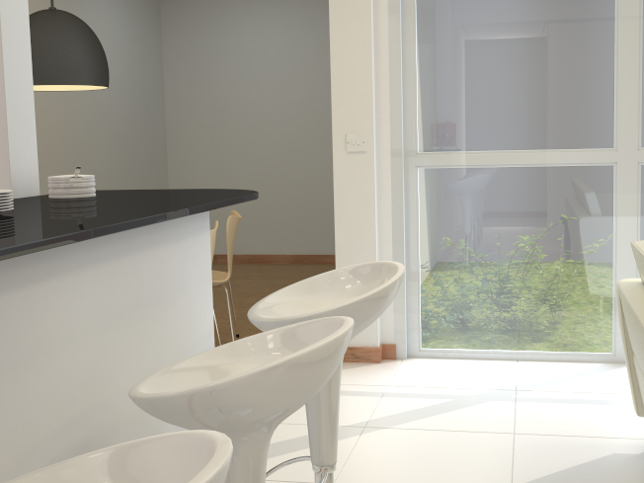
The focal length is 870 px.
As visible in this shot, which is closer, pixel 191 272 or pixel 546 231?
pixel 191 272

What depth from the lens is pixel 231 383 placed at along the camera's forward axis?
1506 millimetres

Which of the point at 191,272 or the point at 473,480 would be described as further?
the point at 473,480

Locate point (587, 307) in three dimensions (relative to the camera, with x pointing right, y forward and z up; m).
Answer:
(1.59, 5.19, -0.40)

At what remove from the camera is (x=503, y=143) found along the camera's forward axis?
17.0 feet

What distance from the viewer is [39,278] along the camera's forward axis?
66.4 inches

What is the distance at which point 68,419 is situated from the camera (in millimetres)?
1795

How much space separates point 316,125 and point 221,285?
13.6ft

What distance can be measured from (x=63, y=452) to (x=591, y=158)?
4.00 meters

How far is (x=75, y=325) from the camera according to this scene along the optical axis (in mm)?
1821

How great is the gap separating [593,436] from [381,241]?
6.16 ft

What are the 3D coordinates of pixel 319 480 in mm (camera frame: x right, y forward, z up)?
(-7, 2478, -675)

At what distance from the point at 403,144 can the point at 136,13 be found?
4971 mm

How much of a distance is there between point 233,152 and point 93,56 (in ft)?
15.8

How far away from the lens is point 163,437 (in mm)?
1196

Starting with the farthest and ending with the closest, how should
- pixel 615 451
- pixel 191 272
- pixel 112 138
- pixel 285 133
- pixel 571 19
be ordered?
pixel 285 133, pixel 112 138, pixel 571 19, pixel 615 451, pixel 191 272

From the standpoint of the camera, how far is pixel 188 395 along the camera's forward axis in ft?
4.99

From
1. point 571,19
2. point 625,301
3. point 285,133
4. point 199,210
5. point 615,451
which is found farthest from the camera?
point 285,133

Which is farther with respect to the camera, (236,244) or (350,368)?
(236,244)

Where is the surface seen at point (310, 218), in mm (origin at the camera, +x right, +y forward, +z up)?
(-125, 9699, 253)

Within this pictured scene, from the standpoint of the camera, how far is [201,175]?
993 cm

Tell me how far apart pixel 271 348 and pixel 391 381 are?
3.11 metres

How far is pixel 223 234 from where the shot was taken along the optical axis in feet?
32.7
